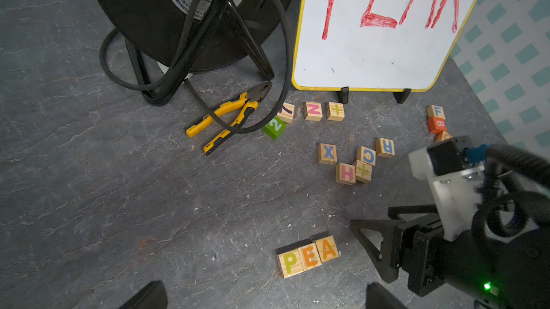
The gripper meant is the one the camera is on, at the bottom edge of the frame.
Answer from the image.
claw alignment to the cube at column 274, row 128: 1.8cm to the right, 0.3cm up
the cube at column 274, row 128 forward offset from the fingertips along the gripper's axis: 28.2cm
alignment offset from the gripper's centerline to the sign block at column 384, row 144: 22.9cm to the right, 3.4cm down
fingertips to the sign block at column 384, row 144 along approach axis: 31.2cm
